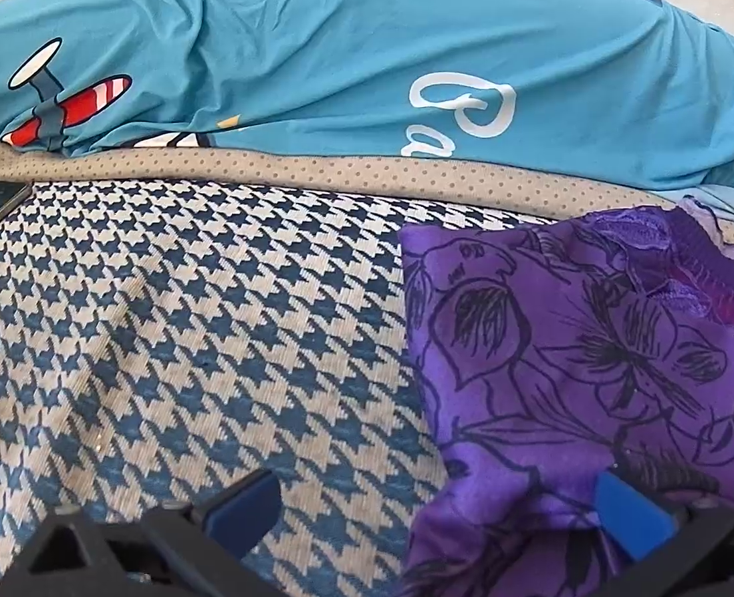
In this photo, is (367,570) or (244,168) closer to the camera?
(367,570)

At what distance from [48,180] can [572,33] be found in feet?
1.415

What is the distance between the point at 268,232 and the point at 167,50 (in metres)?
0.191

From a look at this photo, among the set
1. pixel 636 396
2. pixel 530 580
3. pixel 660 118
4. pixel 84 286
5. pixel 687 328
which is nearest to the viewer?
pixel 530 580

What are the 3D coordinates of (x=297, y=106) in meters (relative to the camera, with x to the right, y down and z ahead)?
(-0.055, -0.145, 0.353)

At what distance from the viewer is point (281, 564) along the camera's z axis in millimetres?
162

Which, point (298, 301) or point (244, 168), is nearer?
point (298, 301)

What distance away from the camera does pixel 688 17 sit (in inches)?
11.36

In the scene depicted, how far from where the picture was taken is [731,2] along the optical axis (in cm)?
30.8

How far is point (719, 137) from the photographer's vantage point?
0.977 ft

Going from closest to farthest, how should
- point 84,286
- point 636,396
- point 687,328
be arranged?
point 636,396 → point 687,328 → point 84,286

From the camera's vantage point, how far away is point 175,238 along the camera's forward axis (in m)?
0.295

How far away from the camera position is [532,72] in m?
0.317

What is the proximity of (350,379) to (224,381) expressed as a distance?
0.059m

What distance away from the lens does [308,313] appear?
253mm

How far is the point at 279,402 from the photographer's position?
21.4 centimetres

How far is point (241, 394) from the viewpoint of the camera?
0.217 meters

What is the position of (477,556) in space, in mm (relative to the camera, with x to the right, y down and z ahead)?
(37, 89, 152)

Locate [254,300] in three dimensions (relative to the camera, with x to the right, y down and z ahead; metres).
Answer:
(-0.060, 0.000, 0.259)

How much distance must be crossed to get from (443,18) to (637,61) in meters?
0.146

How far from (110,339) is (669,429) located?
267 mm

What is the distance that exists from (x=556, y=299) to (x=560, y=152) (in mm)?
167

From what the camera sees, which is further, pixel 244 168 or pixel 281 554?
pixel 244 168
